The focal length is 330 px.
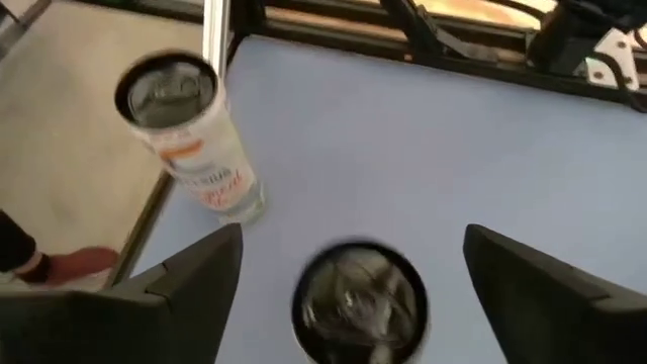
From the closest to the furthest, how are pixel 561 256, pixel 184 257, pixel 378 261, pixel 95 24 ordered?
pixel 184 257
pixel 378 261
pixel 561 256
pixel 95 24

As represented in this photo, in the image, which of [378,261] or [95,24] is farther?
[95,24]

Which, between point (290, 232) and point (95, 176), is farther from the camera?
point (95, 176)

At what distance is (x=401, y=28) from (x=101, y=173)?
1262 millimetres

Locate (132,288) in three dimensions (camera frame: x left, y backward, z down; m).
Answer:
(0.037, -0.063, 0.020)

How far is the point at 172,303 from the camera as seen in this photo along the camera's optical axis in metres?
0.063

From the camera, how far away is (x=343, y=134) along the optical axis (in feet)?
1.154

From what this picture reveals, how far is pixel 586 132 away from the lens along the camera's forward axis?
13.98 inches

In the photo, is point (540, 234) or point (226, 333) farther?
point (540, 234)

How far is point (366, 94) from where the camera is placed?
377 millimetres

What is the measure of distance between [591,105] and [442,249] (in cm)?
26.0

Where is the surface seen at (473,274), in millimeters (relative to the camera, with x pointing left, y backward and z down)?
(-45, -99, 28)

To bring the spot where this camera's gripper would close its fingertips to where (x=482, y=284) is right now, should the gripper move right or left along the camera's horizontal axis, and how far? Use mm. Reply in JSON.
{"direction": "right", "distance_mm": 36}

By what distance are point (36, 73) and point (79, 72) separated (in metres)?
0.186

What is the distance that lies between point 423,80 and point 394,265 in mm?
306

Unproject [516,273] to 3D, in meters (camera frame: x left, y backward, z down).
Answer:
(-0.048, -0.082, 0.023)

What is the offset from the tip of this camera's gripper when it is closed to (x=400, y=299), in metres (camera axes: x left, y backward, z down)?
(-0.020, -0.022, 0.028)

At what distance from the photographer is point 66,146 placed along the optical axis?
1.273 m

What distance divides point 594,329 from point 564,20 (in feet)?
1.228

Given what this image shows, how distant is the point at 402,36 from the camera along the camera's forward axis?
39.5cm

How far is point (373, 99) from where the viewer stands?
37.3 cm

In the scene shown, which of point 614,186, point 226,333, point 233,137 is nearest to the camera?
point 233,137

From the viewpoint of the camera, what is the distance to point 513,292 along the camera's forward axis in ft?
0.271

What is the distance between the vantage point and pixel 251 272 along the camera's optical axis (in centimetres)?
28.8

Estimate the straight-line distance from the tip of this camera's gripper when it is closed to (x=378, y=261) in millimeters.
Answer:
34

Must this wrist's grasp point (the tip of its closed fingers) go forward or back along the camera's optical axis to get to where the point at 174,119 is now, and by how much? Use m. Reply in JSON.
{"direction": "forward", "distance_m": 0.066}

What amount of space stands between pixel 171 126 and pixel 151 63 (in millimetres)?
44
